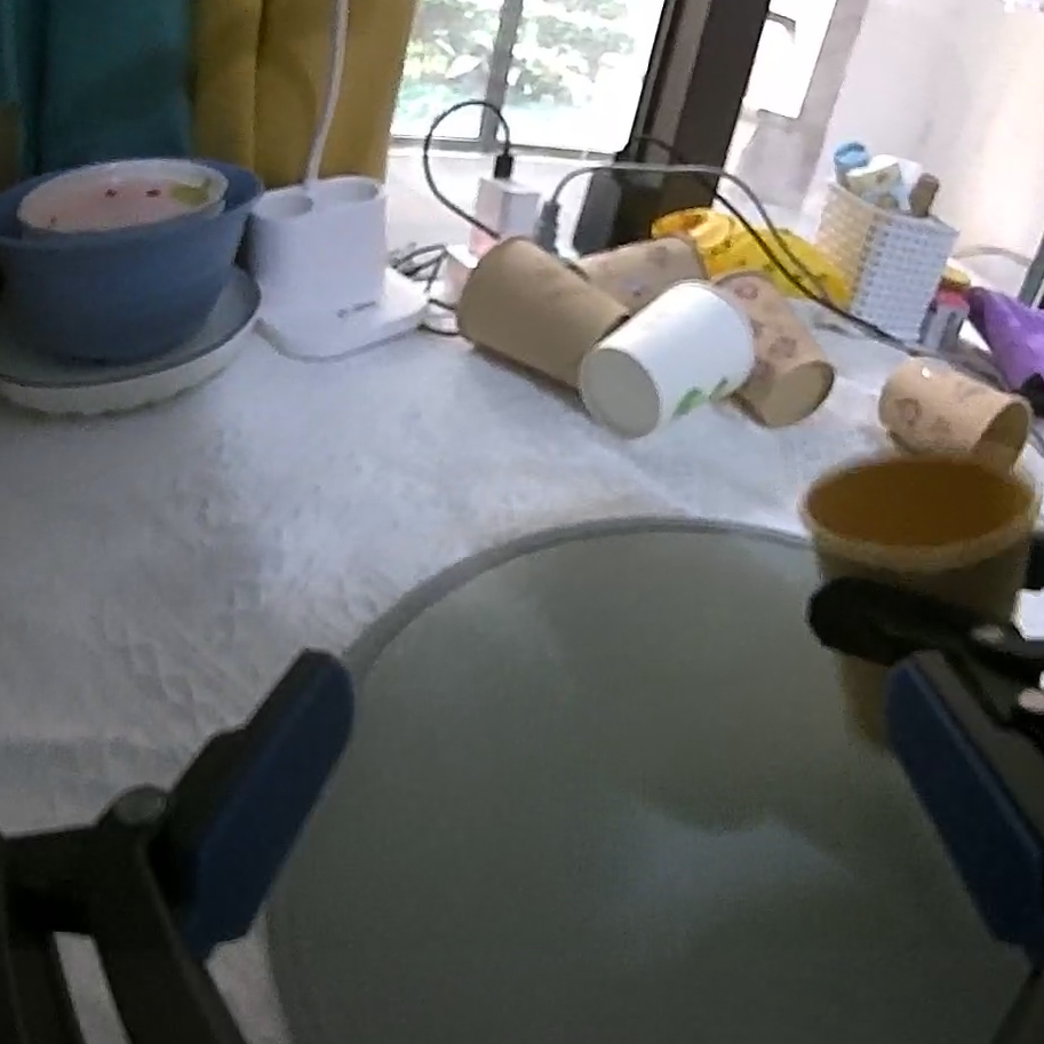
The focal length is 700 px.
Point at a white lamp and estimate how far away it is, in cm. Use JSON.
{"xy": [336, 299], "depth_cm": 38.8}
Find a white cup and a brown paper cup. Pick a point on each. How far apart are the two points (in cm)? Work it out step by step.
White cup: at (679, 355), depth ≈ 35.4 cm
Brown paper cup: at (527, 309), depth ≈ 37.4 cm
Offset across the image ≈ 8.6 cm
Depth offset = 37.4 - 35.4 = 2.0 cm
Total distance = √(offset across the image² + depth offset²) = √(8.6² + 2.0²) = 8.8 cm
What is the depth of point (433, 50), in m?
1.602
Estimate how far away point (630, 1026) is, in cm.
14.2
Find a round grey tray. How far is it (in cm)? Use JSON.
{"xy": [610, 886], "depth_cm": 17.6}
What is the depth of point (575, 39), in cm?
180.3
